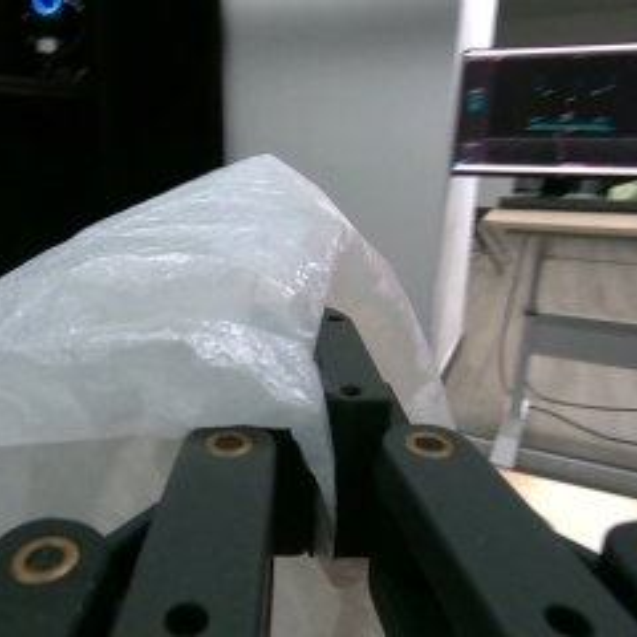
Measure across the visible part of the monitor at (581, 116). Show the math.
Actual size ≈ 34.0 cm
Opposite edges: (581, 46), (581, 173)
Size in the image = 173 − 46 = 127 px
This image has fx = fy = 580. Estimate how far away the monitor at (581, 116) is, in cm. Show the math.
Distance from the camera = focal length × actual size / size in the image = 580 × 34.0 / 127 = 155.3 cm
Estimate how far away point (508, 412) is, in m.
1.889
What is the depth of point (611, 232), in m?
1.318
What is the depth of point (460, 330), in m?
2.554
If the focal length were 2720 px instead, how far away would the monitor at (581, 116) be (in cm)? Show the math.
Distance from the camera = focal length × actual size / size in the image = 2720 × 34.0 / 127 = 728.2 cm
